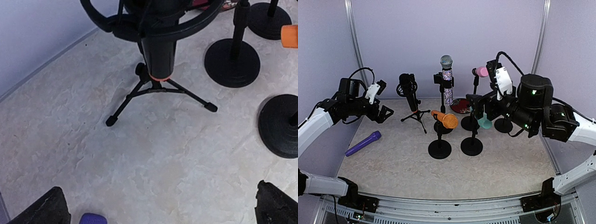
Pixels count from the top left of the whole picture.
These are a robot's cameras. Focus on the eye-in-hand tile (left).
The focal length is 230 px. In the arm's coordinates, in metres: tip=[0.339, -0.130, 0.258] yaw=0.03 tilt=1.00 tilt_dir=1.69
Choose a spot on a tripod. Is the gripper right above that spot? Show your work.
Tripod: pixel (158, 87)
Going straight down, the gripper lands at: (185, 207)
Offset right in the picture ≈ -0.033 m
Offset up in the picture ≈ 0.198 m
Picture right, in the arm's axes = (cos(yaw), sin(yaw)) = (cos(0.03), sin(0.03)) = (1.000, 0.030)
Picture up, in the arm's axes = (-sin(yaw), cos(yaw)) = (-0.030, 1.000)
Move = offset right * picture right + offset up * picture up = -0.033 * (1.000, 0.030) + 0.198 * (-0.030, 1.000) = (-0.039, 0.197) m
New position = tip + move = (0.339, -0.130) + (-0.039, 0.197) = (0.300, 0.067) m
Length of the move = sqrt((-0.039)^2 + 0.197^2) = 0.201 m
Lined up (within 0.02 m)? 0.201 >= 0.02, so no
